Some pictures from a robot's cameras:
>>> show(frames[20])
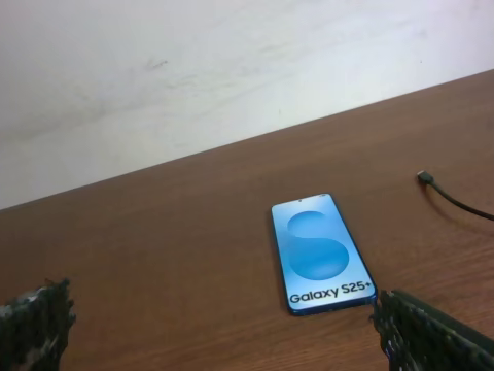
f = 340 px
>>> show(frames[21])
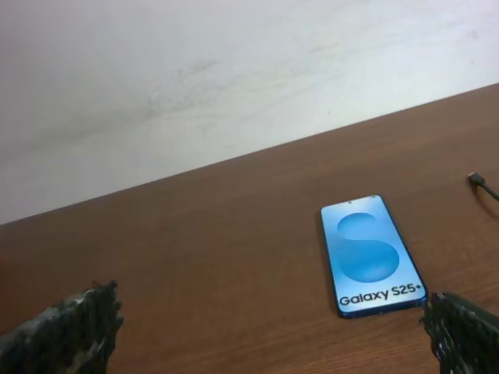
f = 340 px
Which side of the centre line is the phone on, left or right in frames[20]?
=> right
